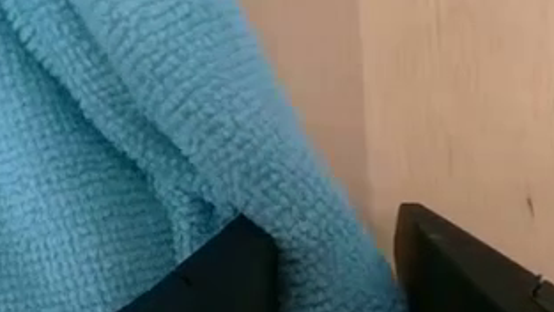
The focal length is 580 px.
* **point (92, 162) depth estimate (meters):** 0.108
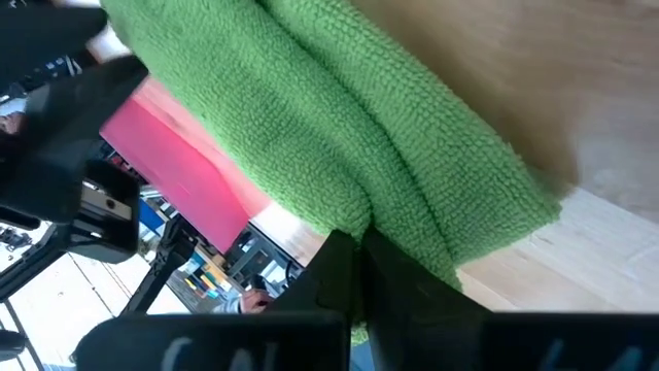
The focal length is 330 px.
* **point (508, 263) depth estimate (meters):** 0.147
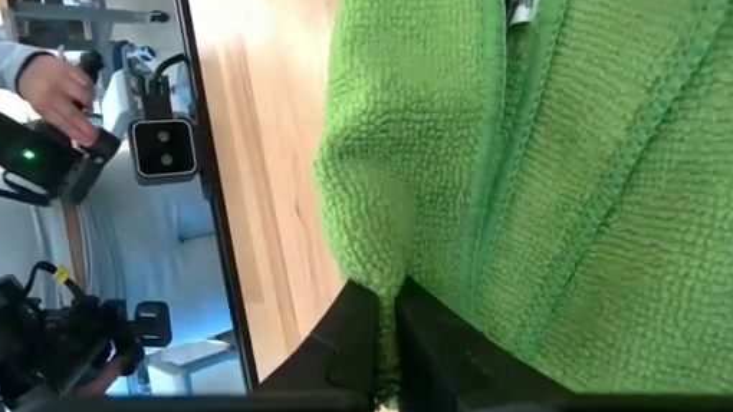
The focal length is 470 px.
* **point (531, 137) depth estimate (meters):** 0.126
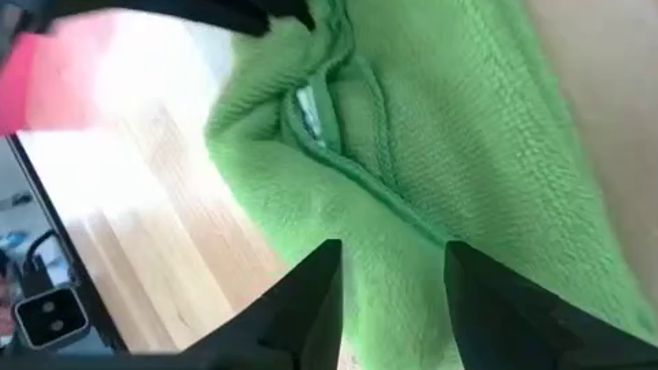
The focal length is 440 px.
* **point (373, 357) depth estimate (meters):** 0.129
